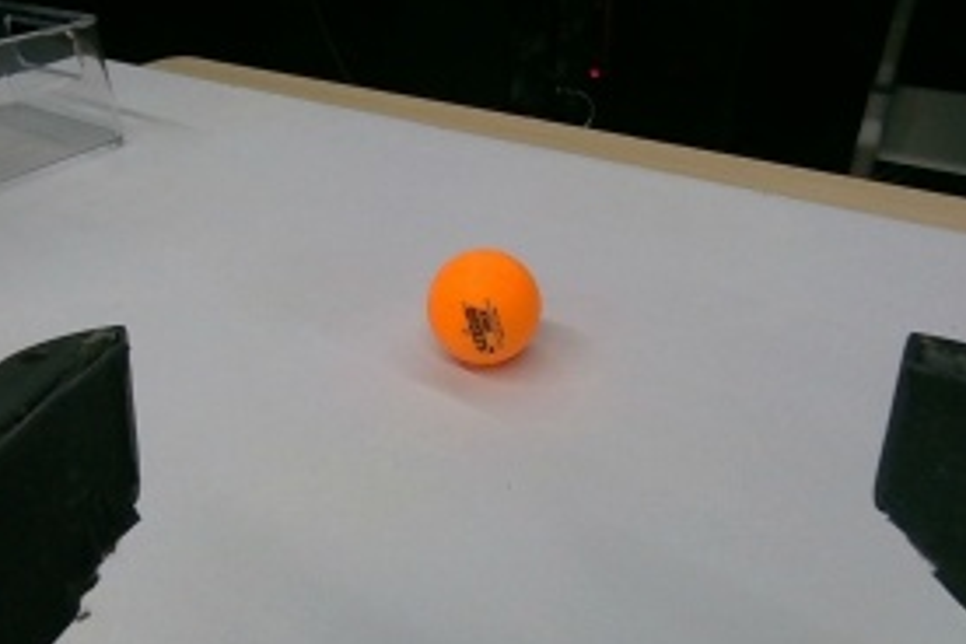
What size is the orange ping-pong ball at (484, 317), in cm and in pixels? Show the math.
Real span ≈ 3.8 cm
Edge pixels: (484, 250), (484, 362)
Span in the image = 362 - 250 = 112 px
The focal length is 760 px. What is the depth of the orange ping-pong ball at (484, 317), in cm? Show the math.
Distance = focal length * real span / span in the image = 760 * 3.8 / 112 = 25.8 cm
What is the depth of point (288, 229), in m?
0.376
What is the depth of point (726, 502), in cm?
22.0
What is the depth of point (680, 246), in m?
0.349
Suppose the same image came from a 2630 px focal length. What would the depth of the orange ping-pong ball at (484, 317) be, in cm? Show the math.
Distance = focal length * real span / span in the image = 2630 * 3.8 / 112 = 89.2 cm
